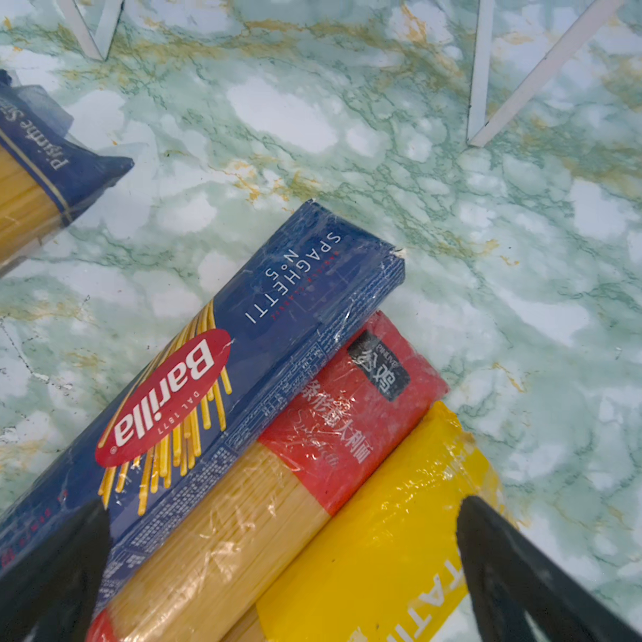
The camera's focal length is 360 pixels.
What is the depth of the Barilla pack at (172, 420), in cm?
18.3
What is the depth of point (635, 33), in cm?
29.6
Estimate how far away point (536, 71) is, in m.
0.201
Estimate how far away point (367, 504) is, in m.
0.199
